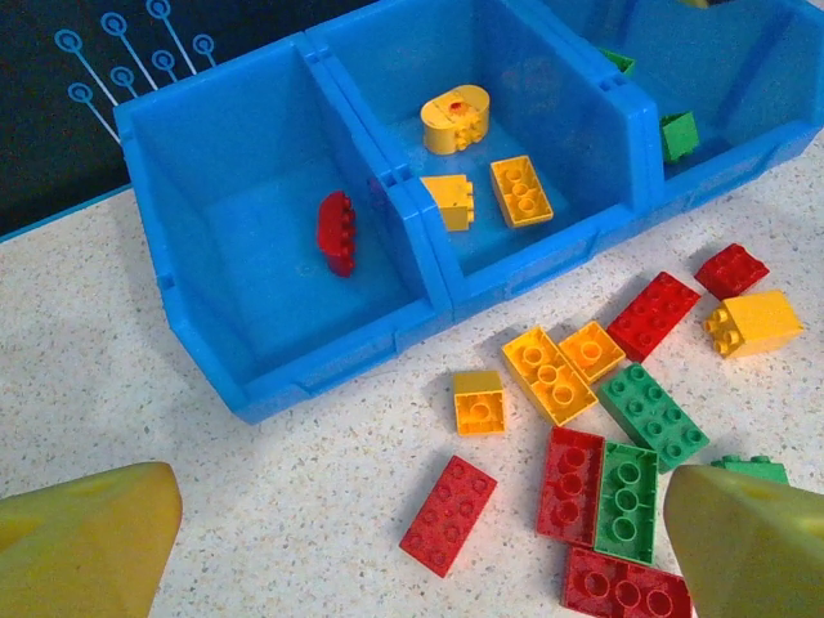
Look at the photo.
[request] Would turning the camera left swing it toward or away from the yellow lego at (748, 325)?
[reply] away from
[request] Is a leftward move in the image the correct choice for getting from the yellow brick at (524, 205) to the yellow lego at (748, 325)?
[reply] no
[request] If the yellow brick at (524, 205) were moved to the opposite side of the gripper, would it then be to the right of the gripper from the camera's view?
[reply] no
